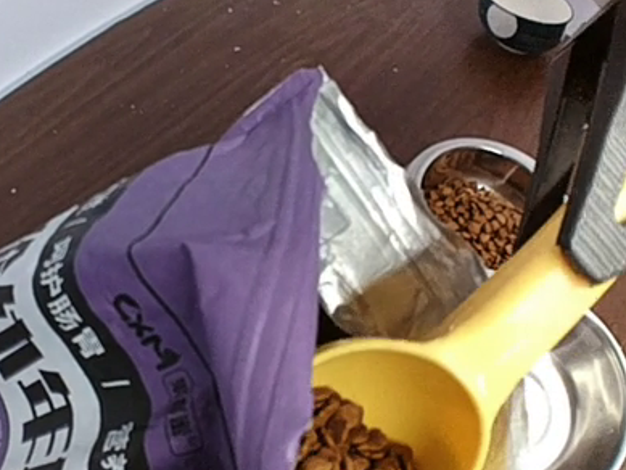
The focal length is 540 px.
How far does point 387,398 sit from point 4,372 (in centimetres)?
10.5

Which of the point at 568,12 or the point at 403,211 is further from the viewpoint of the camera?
the point at 568,12

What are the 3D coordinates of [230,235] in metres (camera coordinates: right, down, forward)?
(-0.016, 0.000, 0.105)

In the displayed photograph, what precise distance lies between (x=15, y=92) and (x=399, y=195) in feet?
1.69

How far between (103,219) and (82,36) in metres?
0.55

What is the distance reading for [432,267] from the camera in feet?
0.55

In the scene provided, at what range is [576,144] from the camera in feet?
0.51

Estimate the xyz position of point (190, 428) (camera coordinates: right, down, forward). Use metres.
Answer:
(-0.024, 0.040, 0.104)

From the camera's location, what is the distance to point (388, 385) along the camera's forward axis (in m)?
0.14

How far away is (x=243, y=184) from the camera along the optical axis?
12.2 cm

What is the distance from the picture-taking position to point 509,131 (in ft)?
1.68

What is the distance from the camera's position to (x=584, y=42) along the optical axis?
159 millimetres

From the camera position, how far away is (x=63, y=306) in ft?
0.41

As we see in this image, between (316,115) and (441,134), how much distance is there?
369 millimetres

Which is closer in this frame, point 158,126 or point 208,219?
point 208,219

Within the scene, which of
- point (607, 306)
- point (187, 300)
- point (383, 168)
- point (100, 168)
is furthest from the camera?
point (100, 168)

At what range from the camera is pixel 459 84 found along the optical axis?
21.70 inches

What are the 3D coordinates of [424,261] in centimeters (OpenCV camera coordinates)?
(3.5, 0.8, 16.8)

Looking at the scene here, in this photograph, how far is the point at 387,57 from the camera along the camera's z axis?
570 millimetres

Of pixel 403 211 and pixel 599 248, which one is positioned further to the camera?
pixel 403 211

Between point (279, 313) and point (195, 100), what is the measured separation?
457 mm

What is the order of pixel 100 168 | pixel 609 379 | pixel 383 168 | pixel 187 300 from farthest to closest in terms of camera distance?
pixel 100 168 → pixel 609 379 → pixel 383 168 → pixel 187 300
